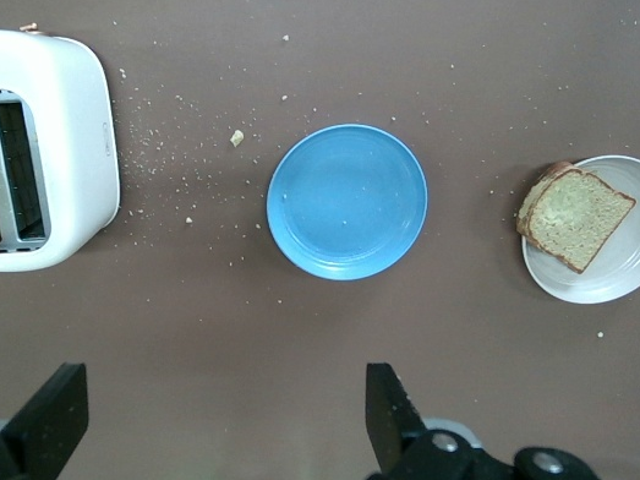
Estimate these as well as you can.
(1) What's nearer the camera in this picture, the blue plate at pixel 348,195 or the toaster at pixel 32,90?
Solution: The closer one is the toaster.
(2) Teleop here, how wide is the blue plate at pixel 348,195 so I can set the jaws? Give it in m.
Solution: Looks like 0.196 m.
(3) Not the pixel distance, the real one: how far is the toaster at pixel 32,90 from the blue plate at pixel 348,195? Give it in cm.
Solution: Around 37.2 cm.
